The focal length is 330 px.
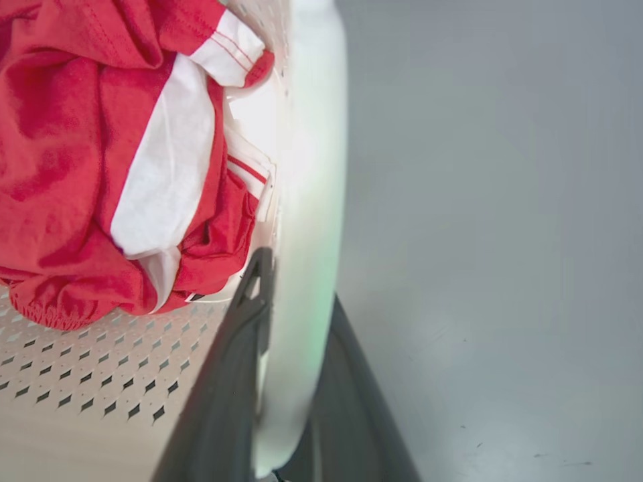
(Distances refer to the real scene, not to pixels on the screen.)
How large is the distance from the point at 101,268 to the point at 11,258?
5.1 cm

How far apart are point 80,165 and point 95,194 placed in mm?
19

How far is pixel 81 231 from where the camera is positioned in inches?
7.27

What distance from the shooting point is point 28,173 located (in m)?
0.17

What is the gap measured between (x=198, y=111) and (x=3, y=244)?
142 millimetres

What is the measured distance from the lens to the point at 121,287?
195 millimetres

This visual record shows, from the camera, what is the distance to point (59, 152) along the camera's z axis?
0.17m

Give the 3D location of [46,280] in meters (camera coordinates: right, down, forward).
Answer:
(-0.173, 0.025, 0.187)

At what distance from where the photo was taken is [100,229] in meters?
0.19

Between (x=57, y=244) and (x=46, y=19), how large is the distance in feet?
0.41

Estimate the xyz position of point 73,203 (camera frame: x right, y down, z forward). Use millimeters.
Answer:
(-149, -23, 181)

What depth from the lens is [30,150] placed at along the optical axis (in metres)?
0.16

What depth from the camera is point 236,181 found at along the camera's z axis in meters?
0.22

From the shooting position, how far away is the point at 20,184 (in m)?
0.17

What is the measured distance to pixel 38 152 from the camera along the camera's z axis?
166mm

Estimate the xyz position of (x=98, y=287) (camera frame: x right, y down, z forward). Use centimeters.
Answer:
(-14.0, 2.9, 19.2)
